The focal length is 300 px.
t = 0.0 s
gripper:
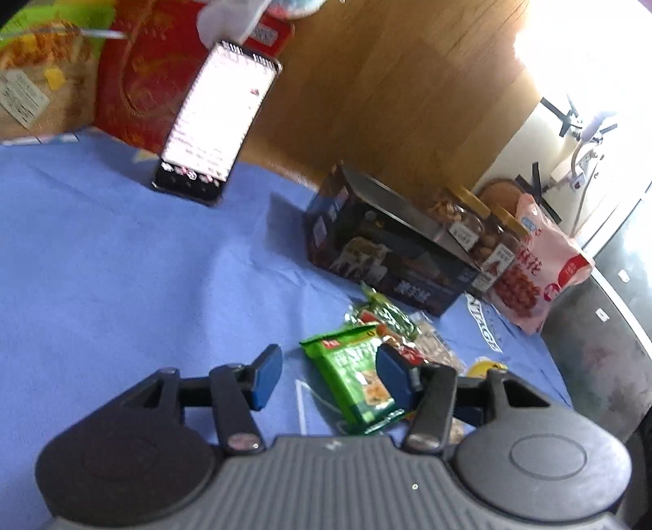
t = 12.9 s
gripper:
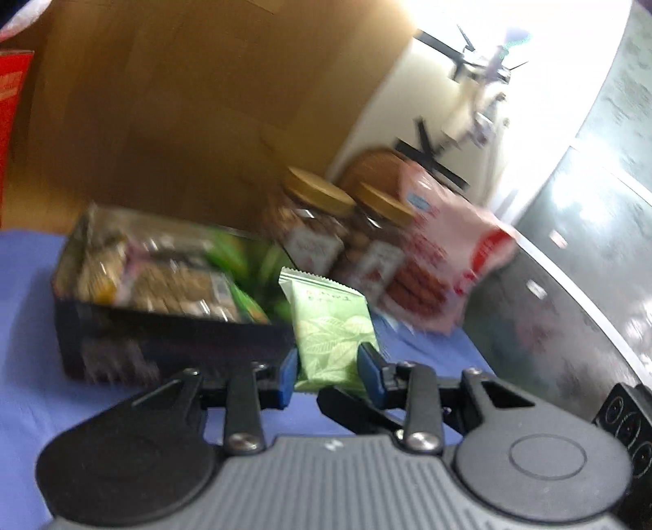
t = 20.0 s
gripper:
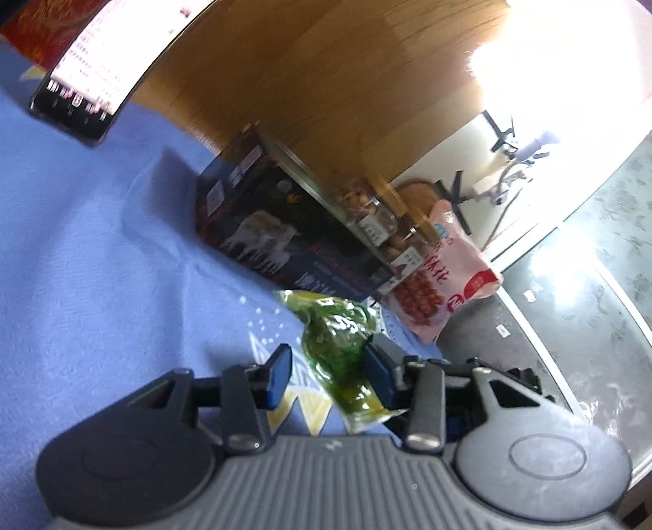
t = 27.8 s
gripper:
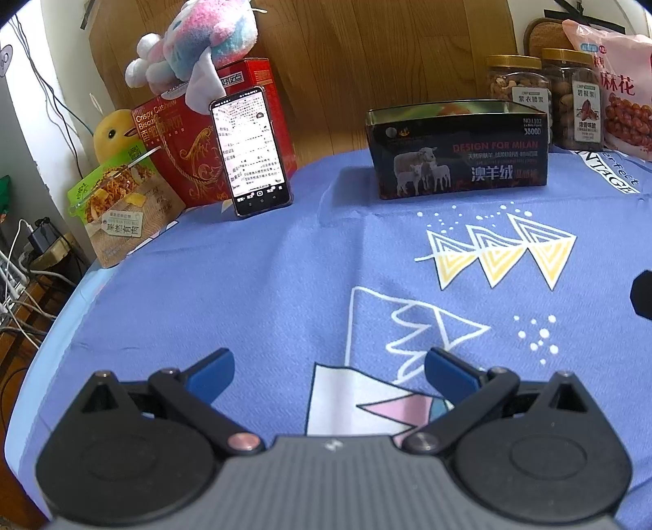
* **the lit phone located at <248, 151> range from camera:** 34.2 centimeters
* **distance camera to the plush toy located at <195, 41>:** 25.7 centimeters
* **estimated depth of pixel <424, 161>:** 28.4 centimeters
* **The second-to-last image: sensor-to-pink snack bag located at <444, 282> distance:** 57.7 centimeters
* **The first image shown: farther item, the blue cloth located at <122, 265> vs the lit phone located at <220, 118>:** the lit phone
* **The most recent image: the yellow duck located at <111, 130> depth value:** 34.7 centimeters
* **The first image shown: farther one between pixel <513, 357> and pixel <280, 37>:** pixel <513, 357>
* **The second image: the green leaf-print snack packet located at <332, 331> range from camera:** 16.1 centimeters
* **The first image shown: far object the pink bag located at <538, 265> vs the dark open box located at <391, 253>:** the pink bag
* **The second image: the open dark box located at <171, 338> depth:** 17.4 centimeters
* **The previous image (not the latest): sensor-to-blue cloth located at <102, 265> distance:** 11.7 centimeters
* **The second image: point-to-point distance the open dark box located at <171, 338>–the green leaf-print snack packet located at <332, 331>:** 10.6 centimeters
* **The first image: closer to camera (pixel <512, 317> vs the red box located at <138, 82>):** the red box located at <138, 82>
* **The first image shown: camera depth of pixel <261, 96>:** 25.2 centimeters
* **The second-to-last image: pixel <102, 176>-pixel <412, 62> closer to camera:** pixel <102, 176>
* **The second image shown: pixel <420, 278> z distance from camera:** 46.6 centimeters
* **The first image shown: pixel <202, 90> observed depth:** 22.2 centimeters
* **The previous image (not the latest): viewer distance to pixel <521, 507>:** 3.4 centimeters
